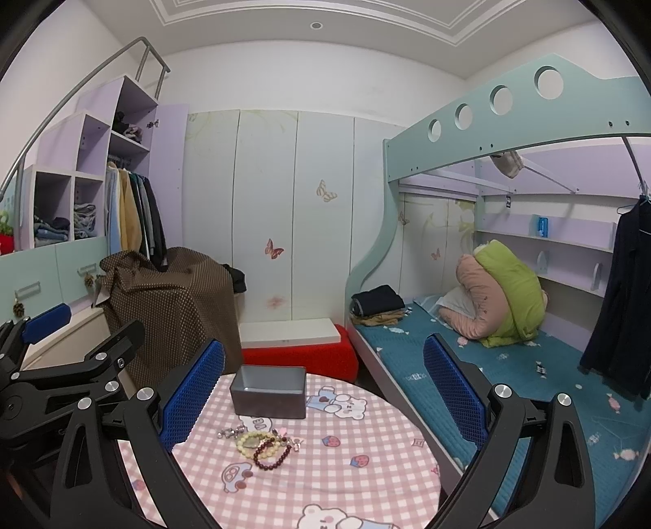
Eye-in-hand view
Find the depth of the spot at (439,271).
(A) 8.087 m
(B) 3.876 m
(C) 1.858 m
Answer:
C
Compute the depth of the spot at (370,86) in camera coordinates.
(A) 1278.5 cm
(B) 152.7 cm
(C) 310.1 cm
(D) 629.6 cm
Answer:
B
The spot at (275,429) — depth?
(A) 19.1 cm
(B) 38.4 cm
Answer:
B
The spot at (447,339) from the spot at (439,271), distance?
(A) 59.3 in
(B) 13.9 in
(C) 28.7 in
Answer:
C
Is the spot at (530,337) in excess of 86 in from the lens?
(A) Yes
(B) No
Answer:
B
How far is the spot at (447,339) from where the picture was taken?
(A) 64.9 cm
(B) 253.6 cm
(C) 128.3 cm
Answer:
C
